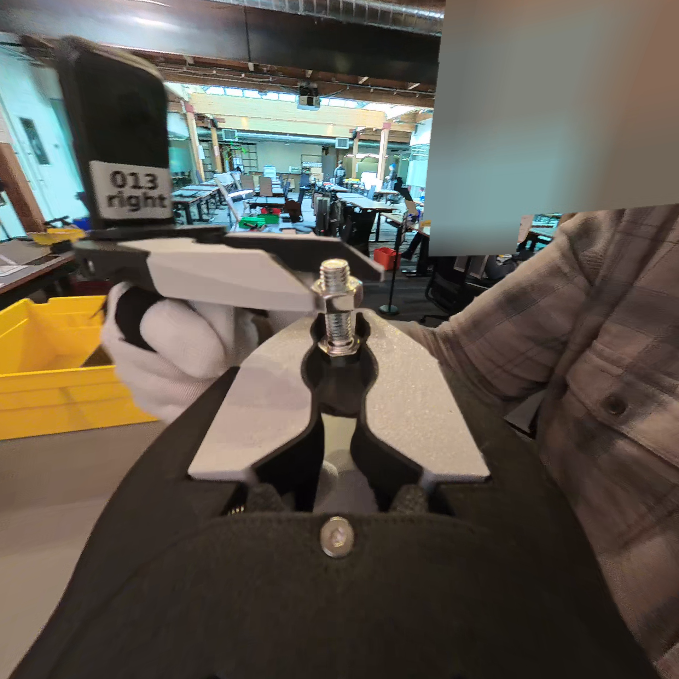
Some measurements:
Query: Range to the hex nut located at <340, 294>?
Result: I'd estimate 9.3 centimeters.
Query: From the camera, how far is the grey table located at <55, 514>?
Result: 27.7 centimeters or so.
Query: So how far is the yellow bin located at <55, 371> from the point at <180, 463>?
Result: The distance is about 35.7 centimeters.
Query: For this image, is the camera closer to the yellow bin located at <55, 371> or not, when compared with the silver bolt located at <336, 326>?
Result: no
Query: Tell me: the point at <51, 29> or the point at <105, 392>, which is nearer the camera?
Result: I'd say the point at <105, 392>.
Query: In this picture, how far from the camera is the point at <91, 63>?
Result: About 12.8 centimeters from the camera.
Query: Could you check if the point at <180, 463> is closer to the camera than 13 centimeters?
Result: yes
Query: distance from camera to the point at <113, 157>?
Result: 15.2 centimeters.
